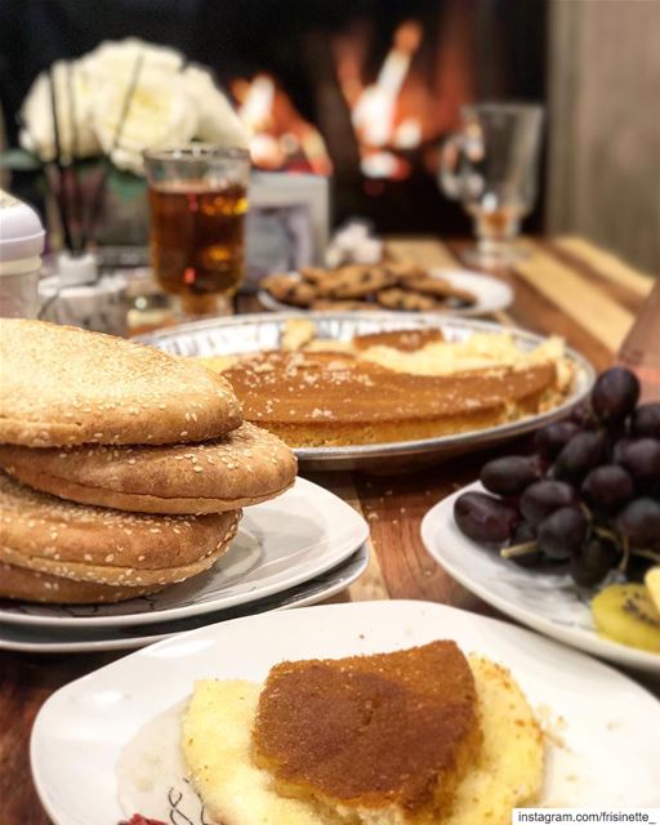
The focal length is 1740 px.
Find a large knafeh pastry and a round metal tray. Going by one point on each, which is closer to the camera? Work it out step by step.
Large knafeh pastry: at (380, 397), depth ~ 106.3 cm
Round metal tray: at (349, 328), depth ~ 127.0 cm
Comparison: 106.3 < 127.0
Closer: large knafeh pastry
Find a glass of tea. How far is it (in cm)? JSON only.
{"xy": [199, 223], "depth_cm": 135.1}
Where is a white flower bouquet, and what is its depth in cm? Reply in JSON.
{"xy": [116, 128], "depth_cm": 145.1}
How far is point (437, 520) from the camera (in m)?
0.927
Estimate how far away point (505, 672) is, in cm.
81.9
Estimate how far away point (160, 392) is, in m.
0.848
